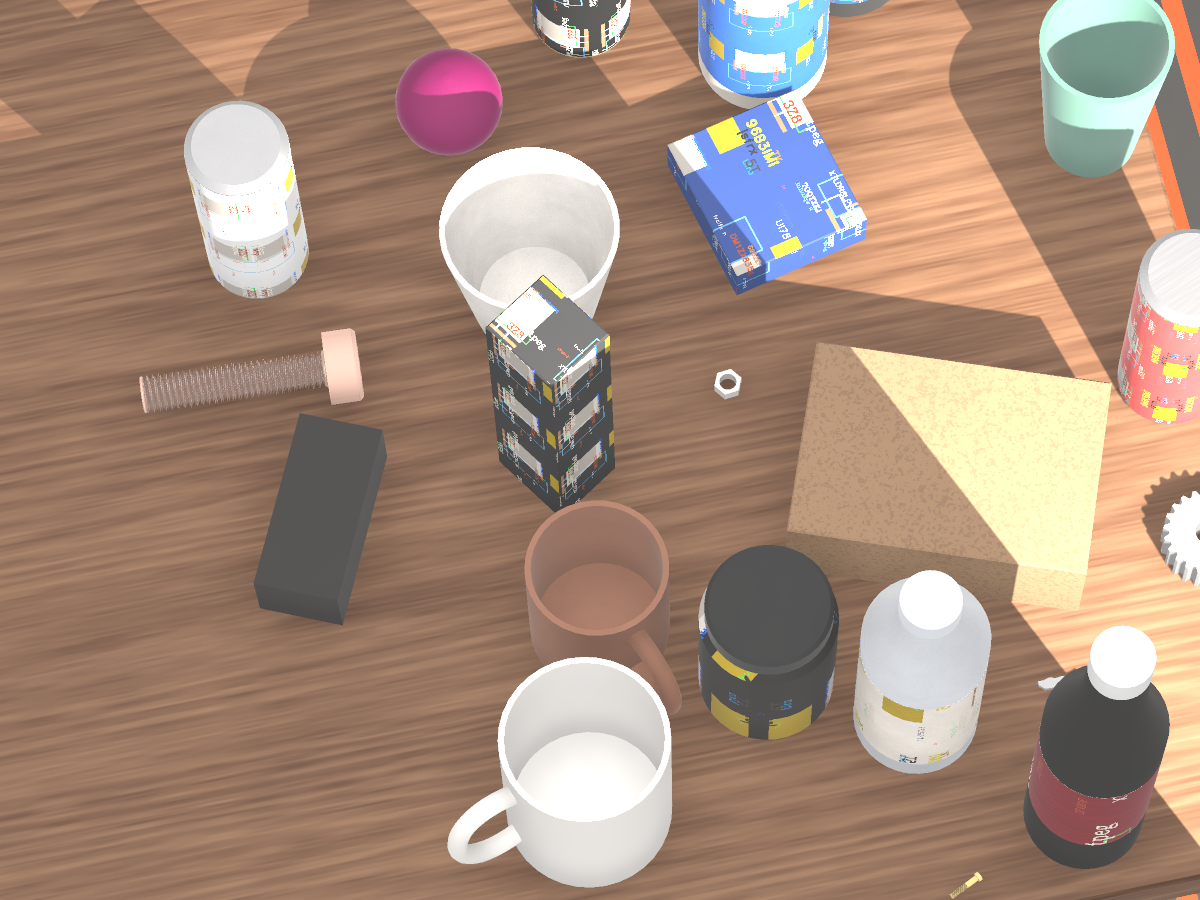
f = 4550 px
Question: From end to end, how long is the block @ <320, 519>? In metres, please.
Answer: Best guess, 0.10 metres.

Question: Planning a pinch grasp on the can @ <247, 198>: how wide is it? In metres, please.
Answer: Something like 0.05 metres.

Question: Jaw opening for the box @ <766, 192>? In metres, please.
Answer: Best guess: 0.08 metres.

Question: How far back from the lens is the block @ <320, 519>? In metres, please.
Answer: Looks like 2.31 metres.

